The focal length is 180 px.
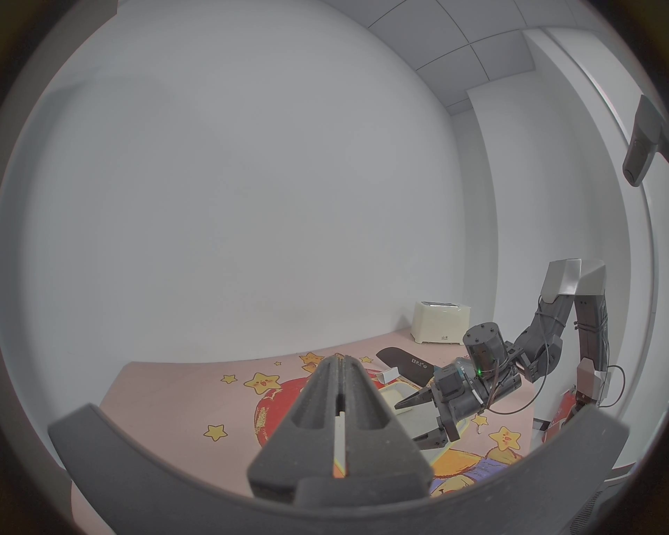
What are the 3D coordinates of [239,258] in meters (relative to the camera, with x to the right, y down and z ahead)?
(-0.244, -0.022, 0.435)

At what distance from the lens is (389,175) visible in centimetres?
76.4

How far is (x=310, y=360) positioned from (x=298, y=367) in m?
0.054

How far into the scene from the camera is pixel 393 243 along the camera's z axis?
2.553ft

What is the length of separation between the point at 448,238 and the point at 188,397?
150.3 centimetres

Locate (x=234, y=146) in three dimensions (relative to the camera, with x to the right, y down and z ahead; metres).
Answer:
(-0.276, -0.333, 0.403)

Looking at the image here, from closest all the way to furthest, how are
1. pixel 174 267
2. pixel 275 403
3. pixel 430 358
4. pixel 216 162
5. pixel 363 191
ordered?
pixel 275 403 < pixel 174 267 < pixel 216 162 < pixel 430 358 < pixel 363 191

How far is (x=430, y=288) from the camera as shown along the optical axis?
100.0 cm

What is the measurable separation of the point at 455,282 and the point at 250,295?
4.686 ft

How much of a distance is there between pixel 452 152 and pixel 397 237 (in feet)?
4.433

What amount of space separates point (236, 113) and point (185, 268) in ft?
1.512

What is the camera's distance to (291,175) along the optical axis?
1.657ft

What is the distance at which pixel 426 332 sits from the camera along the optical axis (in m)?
0.653

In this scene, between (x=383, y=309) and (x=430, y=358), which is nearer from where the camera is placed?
(x=430, y=358)

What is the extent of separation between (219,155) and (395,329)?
0.945 metres

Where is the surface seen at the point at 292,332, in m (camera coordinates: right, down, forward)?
(-0.127, 0.197, 0.520)

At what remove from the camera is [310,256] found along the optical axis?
21.75 inches

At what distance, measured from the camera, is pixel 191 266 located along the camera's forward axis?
368mm

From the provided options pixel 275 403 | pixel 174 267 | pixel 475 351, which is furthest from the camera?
pixel 174 267

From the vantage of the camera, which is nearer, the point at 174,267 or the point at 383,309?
the point at 174,267

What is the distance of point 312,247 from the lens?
21.78 inches

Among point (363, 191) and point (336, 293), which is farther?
point (363, 191)

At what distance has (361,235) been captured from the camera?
2.193ft
